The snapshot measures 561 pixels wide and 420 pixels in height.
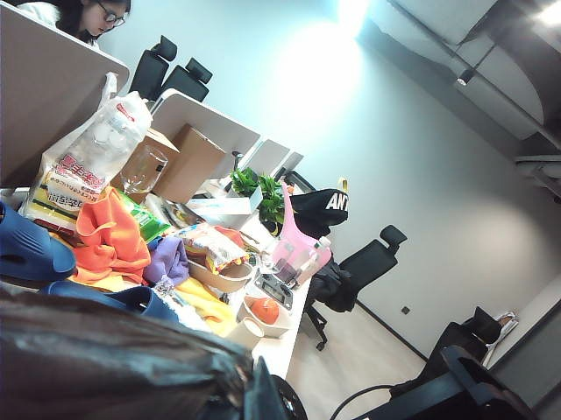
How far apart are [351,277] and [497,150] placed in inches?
114.05

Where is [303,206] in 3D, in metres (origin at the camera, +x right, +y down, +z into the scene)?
(0.082, -0.022, 2.062)

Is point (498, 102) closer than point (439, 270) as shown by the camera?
Yes

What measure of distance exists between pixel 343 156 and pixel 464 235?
1839 millimetres

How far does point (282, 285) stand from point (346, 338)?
2941 mm

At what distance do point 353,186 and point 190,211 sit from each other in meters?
4.022

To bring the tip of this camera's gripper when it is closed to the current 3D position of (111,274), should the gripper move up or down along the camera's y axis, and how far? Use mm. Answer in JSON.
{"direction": "down", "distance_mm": 86}

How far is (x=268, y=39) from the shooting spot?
492.4 cm

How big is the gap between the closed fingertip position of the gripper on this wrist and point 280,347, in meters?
1.033

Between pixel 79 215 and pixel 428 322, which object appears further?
pixel 428 322

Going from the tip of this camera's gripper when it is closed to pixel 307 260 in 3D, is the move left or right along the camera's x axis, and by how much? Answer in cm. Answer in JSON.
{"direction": "right", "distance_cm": 7.8}

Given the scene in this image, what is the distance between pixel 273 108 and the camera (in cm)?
501.3

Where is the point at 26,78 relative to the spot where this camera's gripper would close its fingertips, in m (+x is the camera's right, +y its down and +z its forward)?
(-0.403, -0.248, 0.534)

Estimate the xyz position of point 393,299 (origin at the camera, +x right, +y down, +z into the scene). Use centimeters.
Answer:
(136.9, 115.7, 519.0)

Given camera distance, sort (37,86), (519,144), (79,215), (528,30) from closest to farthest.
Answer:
(37,86) → (79,215) → (528,30) → (519,144)

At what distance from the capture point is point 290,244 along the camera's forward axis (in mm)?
1349

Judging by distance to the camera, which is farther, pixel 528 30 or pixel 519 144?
pixel 519 144

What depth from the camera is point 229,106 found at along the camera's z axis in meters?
5.028

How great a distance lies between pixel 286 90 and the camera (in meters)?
4.985

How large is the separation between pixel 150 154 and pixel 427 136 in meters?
4.615

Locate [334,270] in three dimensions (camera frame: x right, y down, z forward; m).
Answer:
(0.398, 0.514, 3.411)

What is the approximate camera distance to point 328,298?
10.795 ft

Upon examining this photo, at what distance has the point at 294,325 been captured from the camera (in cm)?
125.1

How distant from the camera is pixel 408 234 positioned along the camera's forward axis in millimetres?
5100

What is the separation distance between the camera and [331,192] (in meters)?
2.046

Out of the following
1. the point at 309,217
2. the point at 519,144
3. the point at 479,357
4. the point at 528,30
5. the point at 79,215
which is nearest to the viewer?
the point at 79,215

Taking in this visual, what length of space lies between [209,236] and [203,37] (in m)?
4.617
